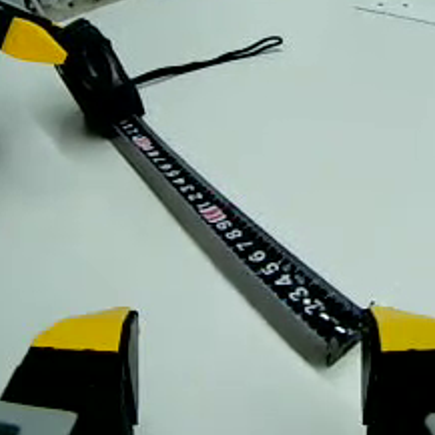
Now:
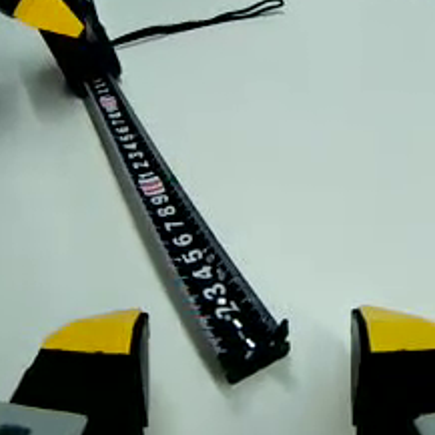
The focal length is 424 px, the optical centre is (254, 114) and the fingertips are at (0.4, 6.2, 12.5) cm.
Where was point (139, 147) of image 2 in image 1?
[187, 181]
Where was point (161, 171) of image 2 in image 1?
[214, 200]
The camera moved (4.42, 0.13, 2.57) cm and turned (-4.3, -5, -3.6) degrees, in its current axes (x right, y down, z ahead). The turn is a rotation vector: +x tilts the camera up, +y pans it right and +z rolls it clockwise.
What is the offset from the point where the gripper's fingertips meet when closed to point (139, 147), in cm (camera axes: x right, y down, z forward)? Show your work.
Same point in image 1: (187, 181)
Lens distortion: small
Without the rotation = (187, 181) rotated by (4.3, 5, 3.6) degrees = (222, 145)
Shift in x = 222 - 139 = 83 px
Pixels from centre = 222 - 254 = -32 px
Depth = (focal length * move right - pixels from centre * move ahead) / shift = (424 * 4.42 - (-32) * 2.57) / 83 = (1874.08 - (-82.24)) / 83 = 1956.32 / 83 = 23.6 cm
Right of the camera = (x - centre x) * depth / focal length = (139 - 254) * 23.6 / 424 = -6.4 cm
Down from the camera = (y - centre y) * depth / focal length = (147 - 114) * 23.6 / 424 = 1.8 cm
From the fingertips = (right, down, depth) - fingertips = (-6.4, 1.8, 23.6) - (0.4, 6.2, 12.5) = (-6.8, -4.4, 11.1) cm
Would the fingertips close on that exact spot? no
